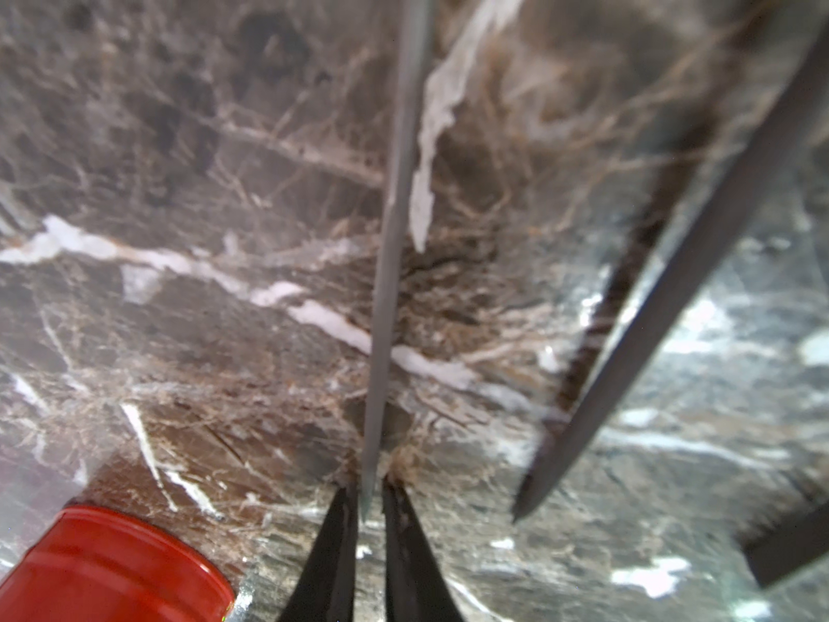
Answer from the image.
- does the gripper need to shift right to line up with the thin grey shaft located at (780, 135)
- Yep.
